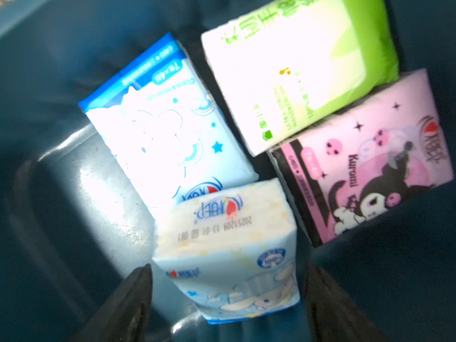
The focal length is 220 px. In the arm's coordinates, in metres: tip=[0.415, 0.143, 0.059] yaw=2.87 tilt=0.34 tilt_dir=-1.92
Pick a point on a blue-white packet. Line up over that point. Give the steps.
Blue-white packet: at (227, 247)
Spot straight below the gripper: (227, 275)
Error right in the image ≈ 0.000 m
Error up in the image ≈ 0.019 m
Image right, in the arm's axes = (cos(yaw), sin(yaw)) = (cos(2.87), sin(2.87)) = (-0.963, 0.268)
Image up, in the arm's axes = (-sin(yaw), cos(yaw)) = (-0.268, -0.963)
Move = error right × image right + error up × image up = 0.000 × (-0.963, 0.268) + 0.019 × (-0.268, -0.963) = (-0.005, -0.018) m
Goal = tip + move = (0.415, 0.143) + (-0.005, -0.018) = (0.410, 0.125) m
Distance to move = √((-0.005)² + (-0.018)²) = 0.019 m
Lined up to begin with (within 0.02 m)? 0.019 < 0.02, so yes
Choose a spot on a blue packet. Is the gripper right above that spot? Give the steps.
Blue packet: at (165, 129)
Spot straight below the gripper: (227, 275)
Error right in the image ≈ -0.027 m
Error up in the image ≈ 0.057 m
Image right, in the arm's axes = (cos(yaw), sin(yaw)) = (cos(2.87), sin(2.87)) = (-0.963, 0.268)
Image up, in the arm's axes = (-sin(yaw), cos(yaw)) = (-0.268, -0.963)
Move = error right × image right + error up × image up = -0.027 × (-0.963, 0.268) + 0.057 × (-0.268, -0.963) = (0.011, -0.062) m
Goal = tip + move = (0.415, 0.143) + (0.011, -0.062) = (0.426, 0.081) m
Distance to move = √(0.011² + (-0.062)²) = 0.063 m
Lined up (within 0.02 m)? 0.063 ≥ 0.02, so no
